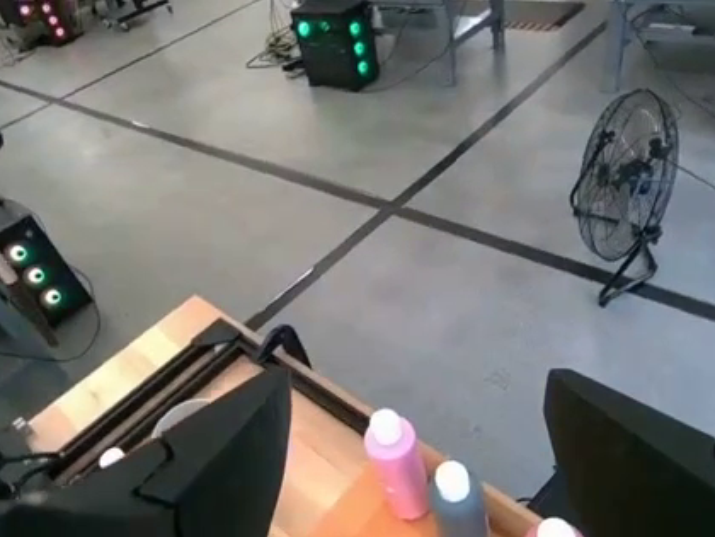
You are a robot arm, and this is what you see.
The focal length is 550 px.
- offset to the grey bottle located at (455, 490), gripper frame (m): right: 0.06, down: 0.26, forward: 0.28
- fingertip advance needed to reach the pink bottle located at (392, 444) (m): 0.34
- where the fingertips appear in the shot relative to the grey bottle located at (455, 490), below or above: above
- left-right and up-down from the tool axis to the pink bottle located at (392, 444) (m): right: 0.01, down: 0.26
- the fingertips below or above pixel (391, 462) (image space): above
